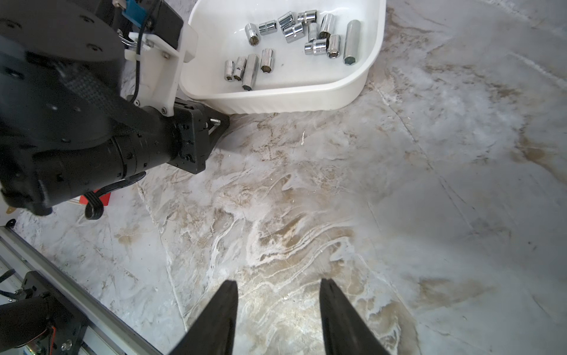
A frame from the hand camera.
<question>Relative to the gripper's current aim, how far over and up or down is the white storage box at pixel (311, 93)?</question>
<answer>right 3.1 cm, up 6.8 cm</answer>
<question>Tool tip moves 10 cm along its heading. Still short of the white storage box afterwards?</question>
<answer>yep</answer>
